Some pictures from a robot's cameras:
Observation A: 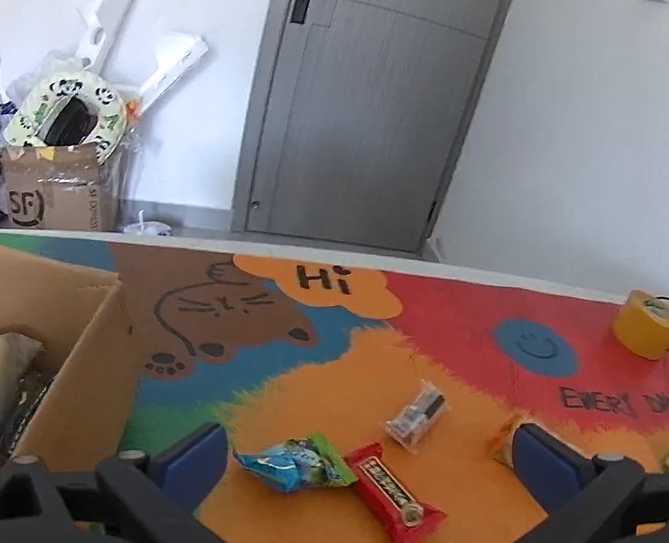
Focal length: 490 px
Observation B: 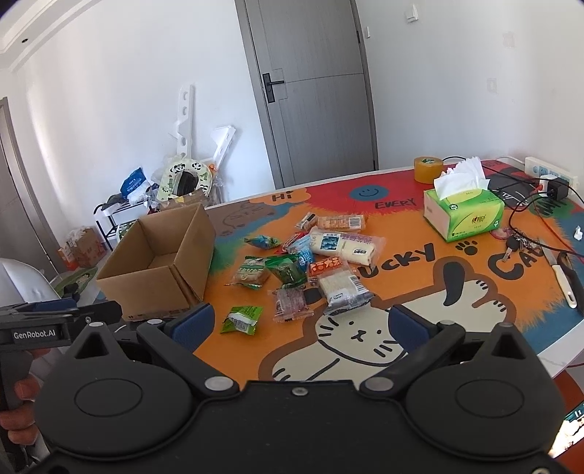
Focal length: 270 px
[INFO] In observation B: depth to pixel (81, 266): 6.7 feet
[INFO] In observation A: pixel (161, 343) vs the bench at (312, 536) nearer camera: the bench at (312, 536)
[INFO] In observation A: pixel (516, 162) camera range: 4.9 feet
